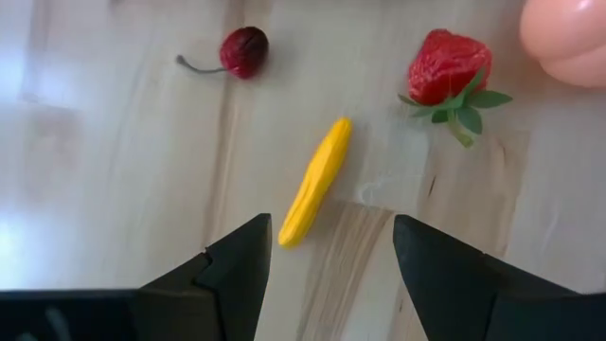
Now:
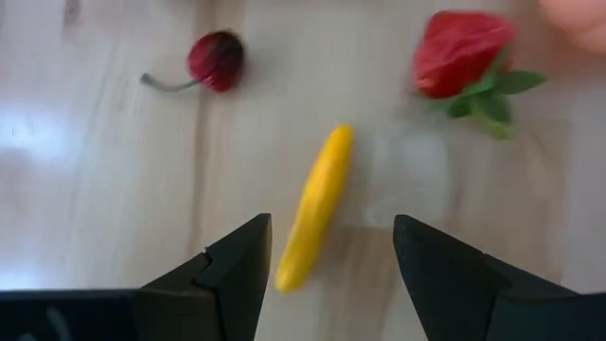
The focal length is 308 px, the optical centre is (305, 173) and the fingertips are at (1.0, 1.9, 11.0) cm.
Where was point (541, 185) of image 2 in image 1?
[499, 184]
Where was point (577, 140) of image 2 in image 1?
[533, 150]
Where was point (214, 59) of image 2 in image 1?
[242, 53]
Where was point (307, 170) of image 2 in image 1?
[311, 153]
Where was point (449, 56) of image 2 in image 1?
[435, 73]
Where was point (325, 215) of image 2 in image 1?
[322, 190]
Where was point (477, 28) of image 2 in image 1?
[461, 53]
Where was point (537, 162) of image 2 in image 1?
[499, 165]
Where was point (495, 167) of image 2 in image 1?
[464, 166]
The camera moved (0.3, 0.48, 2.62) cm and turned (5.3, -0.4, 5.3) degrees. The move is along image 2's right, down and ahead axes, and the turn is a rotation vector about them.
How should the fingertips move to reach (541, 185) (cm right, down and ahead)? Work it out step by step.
Match in image 1: (499, 184)
Lens distortion: small
Corrected for the turn = (499, 184) rotated by (-5.3, 0.4, -5.3) degrees = (504, 194)
Shift in x = 504 - 541 = -37 px
Pixels from centre = 504 - 305 = 199 px
Depth = (focal length · move right - pixels from centre · move ahead) / shift = (308 · 0.3 - 199 · 2.62) / (-37) = (92.4 - 521.38) / (-37) = -428.98 / (-37) = 11.6 cm
Right of the camera = (x - centre x) · depth / focal length = (541 - 305) · 11.6 / 308 = 8.9 cm
Down from the camera = (y - centre y) · depth / focal length = (185 - 173) · 11.6 / 308 = 0.5 cm
Offset = (right, down, depth) - fingertips = (8.9, 0.5, 11.6) - (1.0, 1.9, 11.0) = (7.9, -1.4, 0.6) cm
If I closed now, would that point be between the fingertips? no
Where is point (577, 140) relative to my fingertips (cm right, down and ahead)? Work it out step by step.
Match in image 1: (533, 150)
Lens distortion: small
Corrected for the turn = (533, 150) rotated by (-5.3, 0.4, -5.3) degrees = (533, 157)
Shift in x = 533 - 577 = -44 px
Pixels from centre = 533 - 305 = 228 px
Depth = (focal length · move right - pixels from centre · move ahead) / shift = (308 · 0.3 - 228 · 2.62) / (-44) = (92.4 - 597.36) / (-44) = -504.96 / (-44) = 11.5 cm
Right of the camera = (x - centre x) · depth / focal length = (577 - 305) · 11.5 / 308 = 10.2 cm
Down from the camera = (y - centre y) · depth / focal length = (140 - 173) · 11.5 / 308 = -1.2 cm
Offset = (right, down, depth) - fingertips = (10.2, -1.2, 11.5) - (1.0, 1.9, 11.0) = (9.2, -3.1, 0.5) cm
If I closed now, would that point be between the fingertips? no
